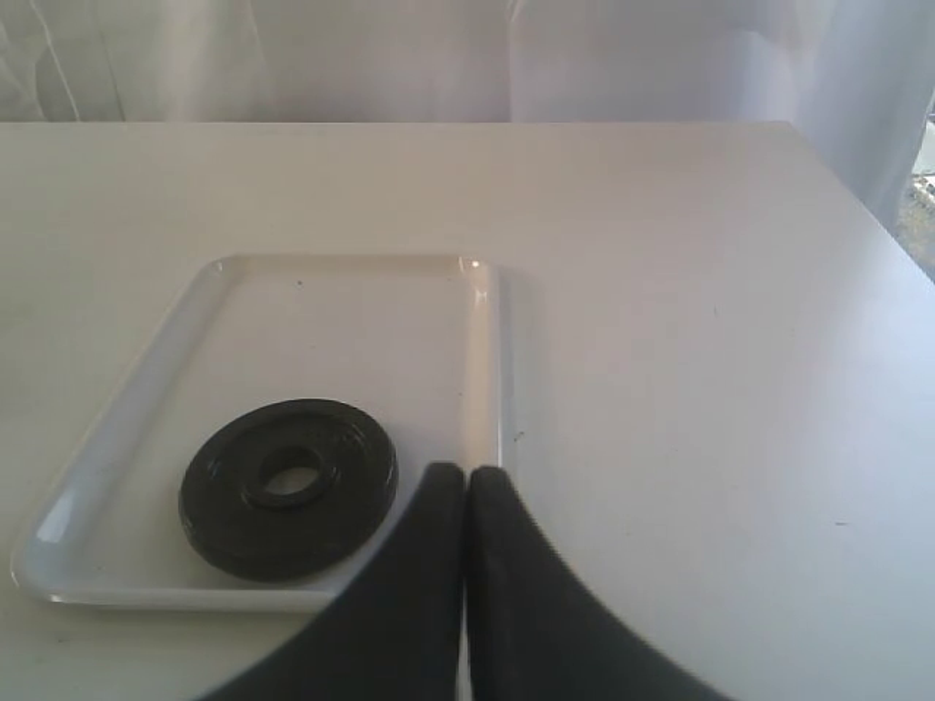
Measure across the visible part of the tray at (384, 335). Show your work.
True span ≈ 20.6 cm
Edges: (88, 433), (501, 433)
Span in pixels = 501 - 88 = 413 px
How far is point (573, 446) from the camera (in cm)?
35.1
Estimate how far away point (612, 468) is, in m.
0.339
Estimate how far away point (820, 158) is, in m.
0.604
